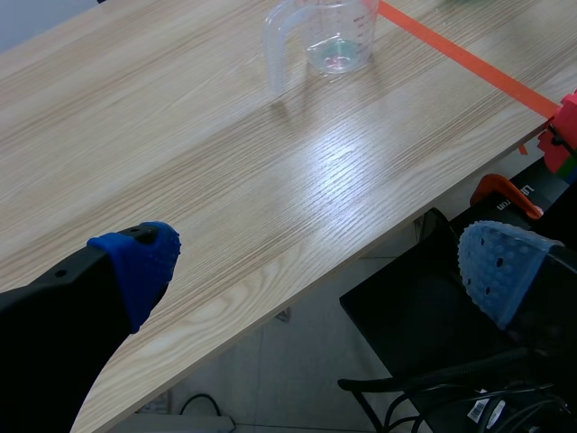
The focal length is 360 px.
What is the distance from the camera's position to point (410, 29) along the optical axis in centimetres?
40.6

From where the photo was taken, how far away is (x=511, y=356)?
40.4 centimetres

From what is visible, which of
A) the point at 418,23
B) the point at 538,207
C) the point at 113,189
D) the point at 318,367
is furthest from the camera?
the point at 318,367

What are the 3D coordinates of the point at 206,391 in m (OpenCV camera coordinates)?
(-0.229, 0.451, 0.947)

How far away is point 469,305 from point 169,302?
1.265 ft

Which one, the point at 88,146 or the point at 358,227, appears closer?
the point at 358,227

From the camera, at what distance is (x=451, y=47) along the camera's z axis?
383 millimetres

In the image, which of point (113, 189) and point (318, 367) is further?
point (318, 367)

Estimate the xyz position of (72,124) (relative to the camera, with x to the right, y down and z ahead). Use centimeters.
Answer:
(-27.1, -12.3, 43.5)

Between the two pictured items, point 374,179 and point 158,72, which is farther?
point 158,72

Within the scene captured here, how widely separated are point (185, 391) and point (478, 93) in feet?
3.174

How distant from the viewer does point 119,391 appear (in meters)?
0.270

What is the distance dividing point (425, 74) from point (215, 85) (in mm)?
236

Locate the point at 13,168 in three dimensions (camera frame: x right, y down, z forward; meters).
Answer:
(-0.329, -0.065, 0.415)

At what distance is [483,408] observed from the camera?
402 mm

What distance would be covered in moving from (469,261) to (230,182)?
0.273m

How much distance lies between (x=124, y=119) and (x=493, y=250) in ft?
1.423

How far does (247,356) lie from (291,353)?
123 millimetres

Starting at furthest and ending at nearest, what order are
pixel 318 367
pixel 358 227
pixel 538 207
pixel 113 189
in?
pixel 318 367, pixel 538 207, pixel 113 189, pixel 358 227

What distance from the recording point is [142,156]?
1.269ft

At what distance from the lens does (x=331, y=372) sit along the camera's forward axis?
3.001ft

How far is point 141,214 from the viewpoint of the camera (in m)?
0.349

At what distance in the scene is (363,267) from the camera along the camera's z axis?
102.1 centimetres
